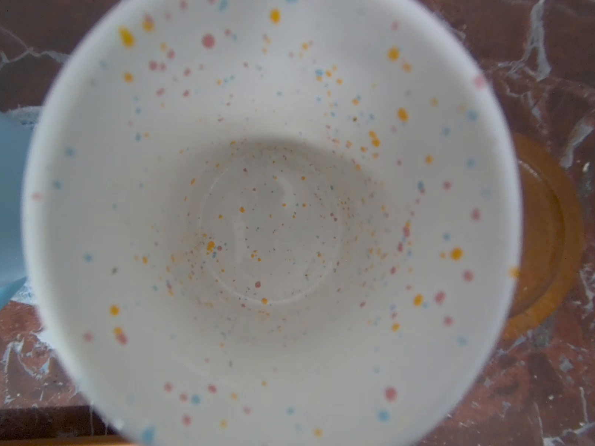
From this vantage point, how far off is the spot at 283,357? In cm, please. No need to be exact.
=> I'd say 8 cm.
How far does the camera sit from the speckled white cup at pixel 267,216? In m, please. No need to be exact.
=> 0.13 m from the camera.
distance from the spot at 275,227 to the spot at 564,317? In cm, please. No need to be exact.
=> Roughly 18 cm.
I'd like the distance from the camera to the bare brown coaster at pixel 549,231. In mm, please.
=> 155 mm or so.
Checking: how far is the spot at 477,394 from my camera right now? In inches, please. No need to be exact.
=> I'd say 6 in.
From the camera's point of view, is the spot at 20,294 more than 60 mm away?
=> Yes.
